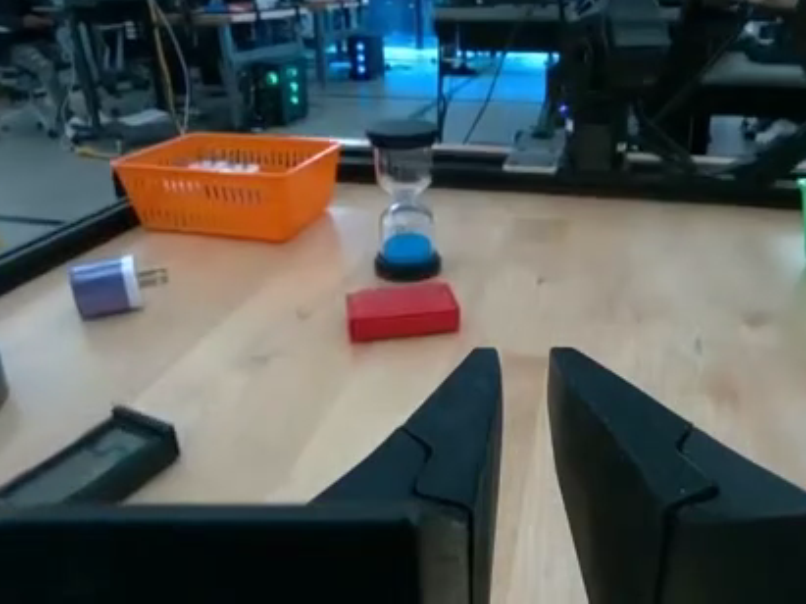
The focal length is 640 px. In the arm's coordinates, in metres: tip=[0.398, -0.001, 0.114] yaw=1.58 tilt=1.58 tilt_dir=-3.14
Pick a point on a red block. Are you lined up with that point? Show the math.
Red block: at (403, 308)
Spot straight below the gripper: below the image
Gap right in the image ≈ -0.041 m
Gap up in the image ≈ 0.225 m
Image right, in the arm's axes = (cos(yaw), sin(yaw)) = (cos(1.58), sin(1.58)) = (-0.009, 1.000)
Image up, in the arm's axes = (-sin(yaw), cos(yaw)) = (-1.000, -0.009)
Move = gap right × image right + gap up × image up = -0.041 × (-0.009, 1.000) + 0.225 × (-1.000, -0.009) = (-0.225, -0.043) m
New position = tip + move = (0.398, -0.001) + (-0.225, -0.043) = (0.173, -0.044) m
Length of the move = √((-0.225)² + (-0.043)²) = 0.229 m
Lined up (within 0.02 m)? 0.229 ≥ 0.02, so no
